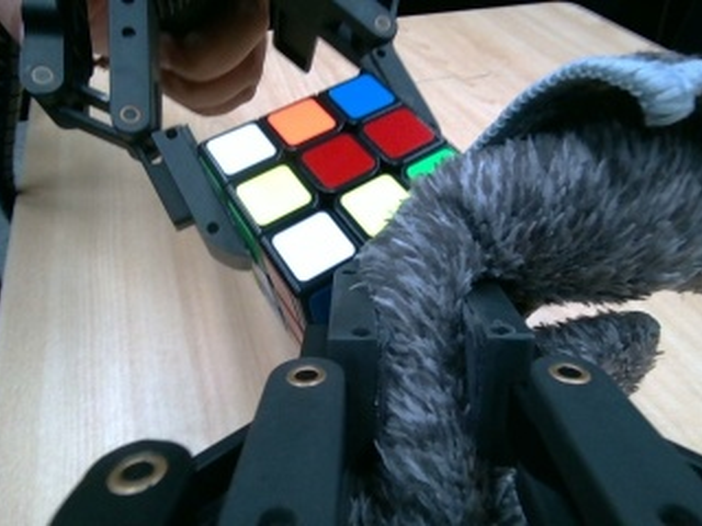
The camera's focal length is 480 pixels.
**If I'm looking through this camera, how far away is the surface at (380, 452)?**
Roughly 7.8 cm from the viewpoint.

**i need the depth for the fuzzy grey cloth at (582, 207)**
It's roughly 8.3 cm from the lens.

**Using depth, how far is the fuzzy grey cloth at (582, 207) from the surface at (380, 452)?**
Roughly 5.5 cm in a straight line.

**depth of the surface at (514, 338)**
Close to 7.4 cm.

**how much further is the surface at (16, 500) than the surface at (635, 261) from the cam**
Just about 8.9 cm.

**Tell me the distance between the camera and the surface at (652, 279).**
Close to 8.9 cm.

**What is the true 3D distance from the surface at (632, 128) to the surface at (406, 154)?**
Close to 5.4 cm.

**Depth of the surface at (632, 128) from the viewer?**
Roughly 8.3 cm from the viewpoint.

